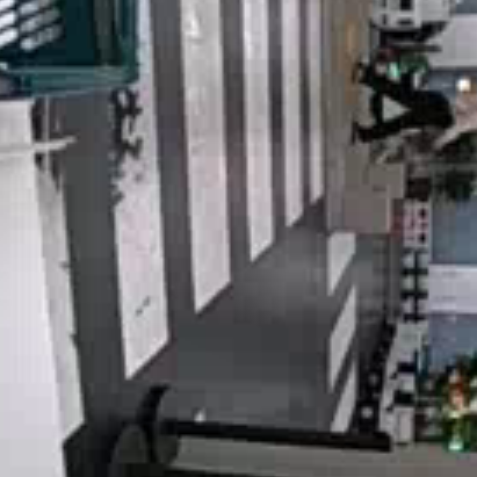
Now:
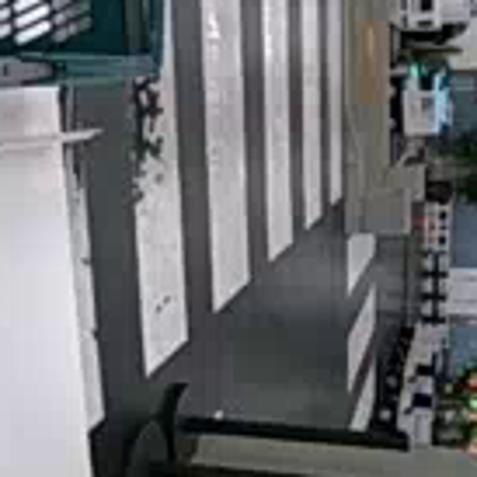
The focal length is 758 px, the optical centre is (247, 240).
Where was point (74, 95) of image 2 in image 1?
[49, 104]
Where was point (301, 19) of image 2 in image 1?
[281, 16]
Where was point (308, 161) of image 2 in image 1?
[289, 160]
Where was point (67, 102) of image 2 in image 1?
[41, 112]
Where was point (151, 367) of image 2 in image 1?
[132, 369]
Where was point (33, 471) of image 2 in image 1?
out of view
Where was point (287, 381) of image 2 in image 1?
[268, 381]
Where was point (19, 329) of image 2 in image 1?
out of view
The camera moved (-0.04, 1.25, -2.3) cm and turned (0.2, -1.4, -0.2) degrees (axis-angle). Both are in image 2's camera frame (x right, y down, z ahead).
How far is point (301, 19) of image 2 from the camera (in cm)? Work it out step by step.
Same point in image 1: (281, 16)
Lens distortion: small
With the camera's turn undone = (281, 16) rotated by (-0.2, 1.4, 0.2) degrees = (300, 19)
Parallax in x = 300 - 301 = -1 px, too small to triangulate
Depth ≈ 482.4 cm
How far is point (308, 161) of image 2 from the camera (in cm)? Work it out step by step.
Same point in image 1: (289, 160)
Lens distortion: small
With the camera's turn undone = (289, 160) rotated by (-0.2, 1.4, 0.2) degrees = (308, 163)
Parallax in y = 163 - 161 = 2 px, too small to triangulate
Depth ≈ 511.5 cm
